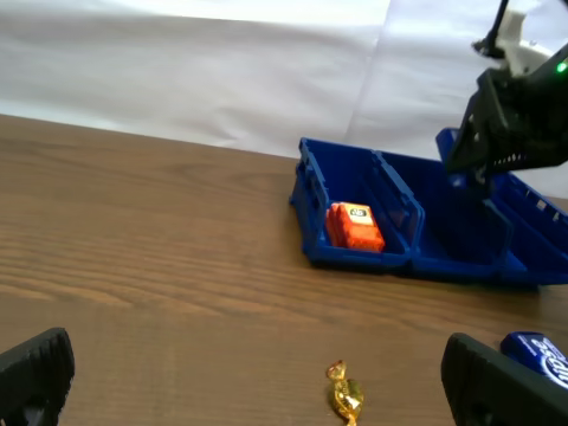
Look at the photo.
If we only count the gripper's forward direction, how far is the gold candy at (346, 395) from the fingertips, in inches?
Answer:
5 in ahead.
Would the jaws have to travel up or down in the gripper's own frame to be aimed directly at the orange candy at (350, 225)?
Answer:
Move the gripper down.
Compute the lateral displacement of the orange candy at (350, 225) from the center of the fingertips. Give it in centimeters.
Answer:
Estimate: 9 cm right.
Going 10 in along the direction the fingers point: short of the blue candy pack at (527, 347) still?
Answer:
nope
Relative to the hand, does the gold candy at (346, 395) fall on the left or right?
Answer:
The answer is right.
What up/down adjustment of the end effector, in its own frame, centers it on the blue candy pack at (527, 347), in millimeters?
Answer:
The gripper should go 169 mm down.
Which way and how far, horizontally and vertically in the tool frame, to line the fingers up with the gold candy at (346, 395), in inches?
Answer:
The gripper should go 2 in right and 6 in down.
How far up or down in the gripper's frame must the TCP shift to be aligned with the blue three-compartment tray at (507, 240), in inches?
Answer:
Move the gripper 5 in down.
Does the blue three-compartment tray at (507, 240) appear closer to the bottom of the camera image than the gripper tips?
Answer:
Nope.
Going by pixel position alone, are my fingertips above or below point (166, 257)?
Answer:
In the shot, the fingertips are below point (166, 257).
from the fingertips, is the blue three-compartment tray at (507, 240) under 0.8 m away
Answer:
yep
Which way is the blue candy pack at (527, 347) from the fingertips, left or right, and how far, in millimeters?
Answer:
Approximately 223 mm right.
